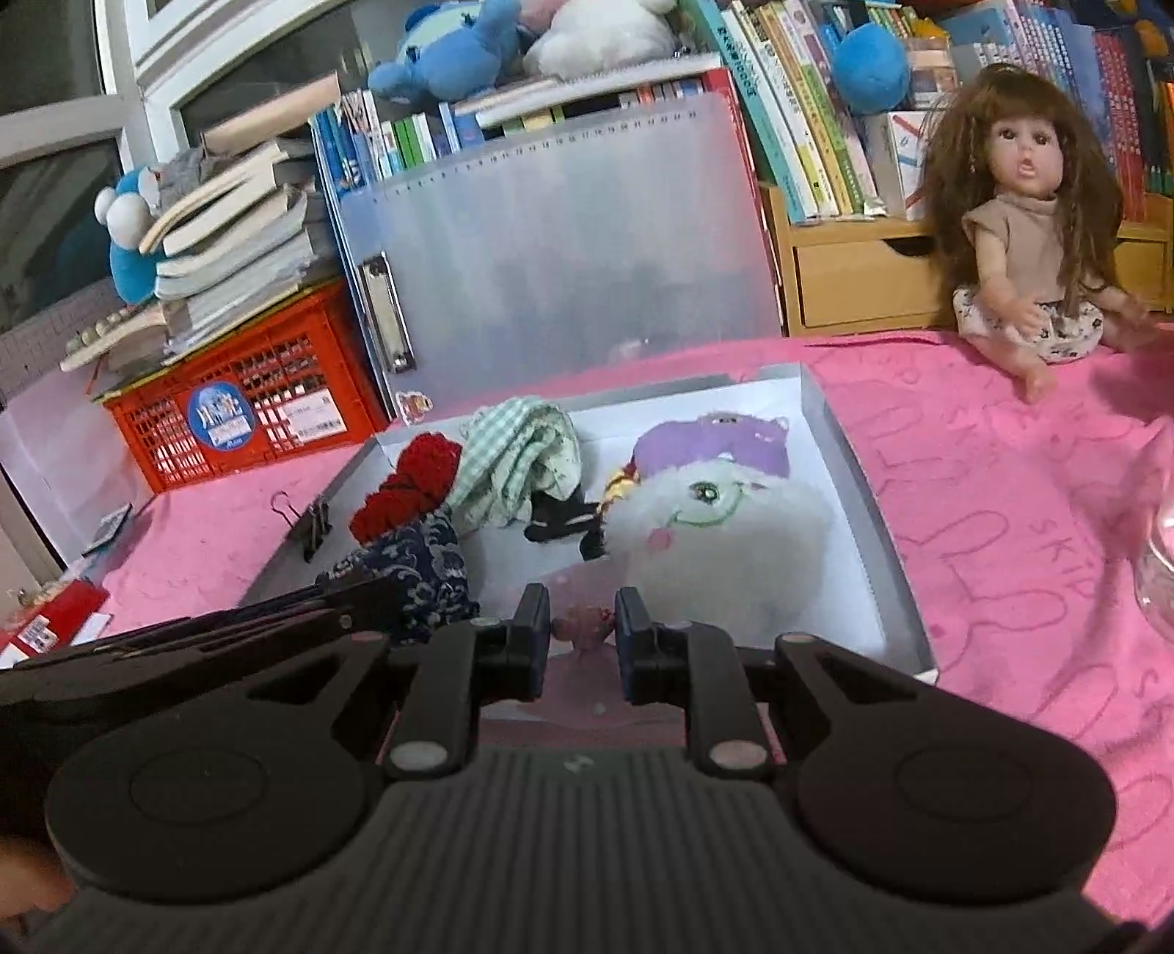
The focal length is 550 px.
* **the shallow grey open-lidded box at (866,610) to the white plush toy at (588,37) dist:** 47.6 cm
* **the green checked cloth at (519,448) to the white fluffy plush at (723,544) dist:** 12.6 cm
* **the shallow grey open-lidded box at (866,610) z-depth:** 18.9 cm
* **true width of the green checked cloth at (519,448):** 6.8 cm
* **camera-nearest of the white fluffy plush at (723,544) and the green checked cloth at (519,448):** the white fluffy plush
